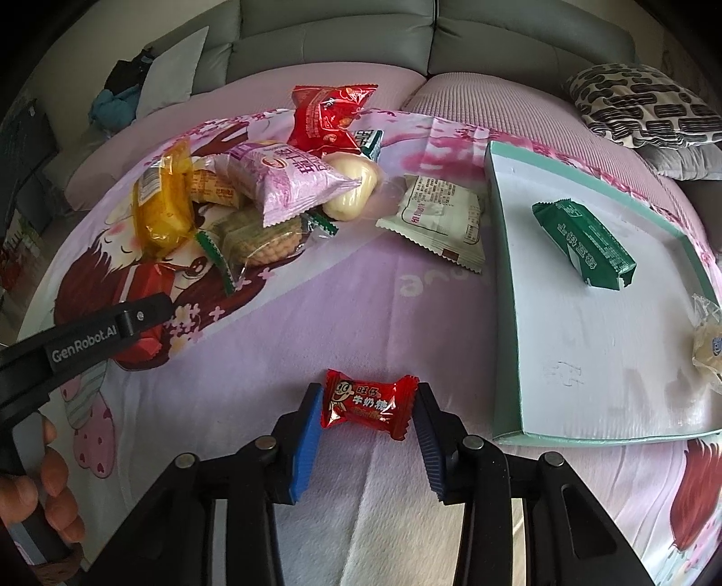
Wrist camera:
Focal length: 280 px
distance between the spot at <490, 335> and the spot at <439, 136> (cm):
23.1
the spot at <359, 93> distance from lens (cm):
15.9
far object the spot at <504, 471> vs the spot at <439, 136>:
spot at <439, 136>
